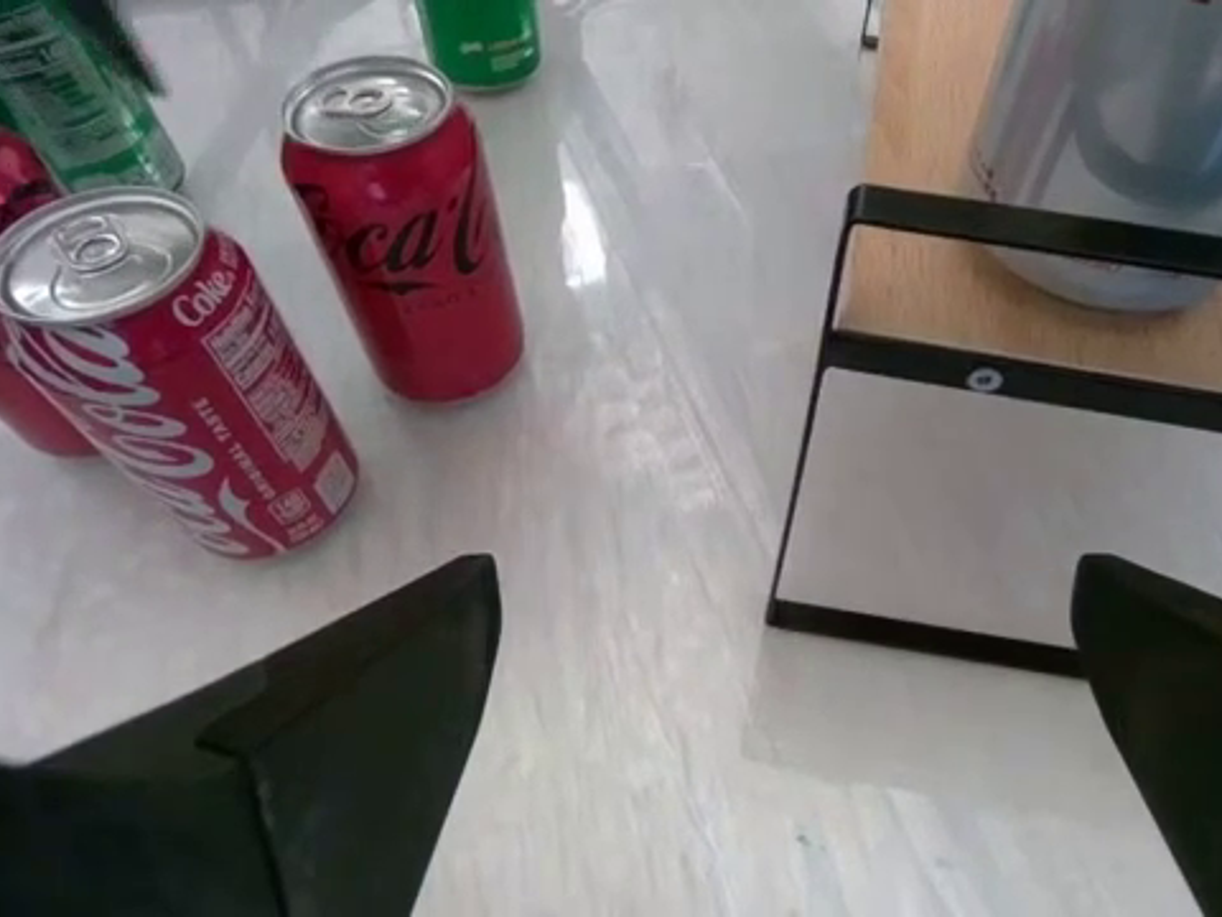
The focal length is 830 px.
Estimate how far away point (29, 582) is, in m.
0.30
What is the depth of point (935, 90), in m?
0.23
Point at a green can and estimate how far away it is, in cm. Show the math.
Position in the image: (482, 36)
Edges: (428, 44), (538, 44)
Size in pixels = 538 − 428 = 110 px
Real size ≈ 6.0 cm
Depth = focal length × real size ÷ size in pixels = 830 × 6.0 ÷ 110 = 45.3 cm
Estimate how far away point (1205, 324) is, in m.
0.18
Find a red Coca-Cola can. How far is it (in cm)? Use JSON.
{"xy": [380, 138], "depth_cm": 25.5}
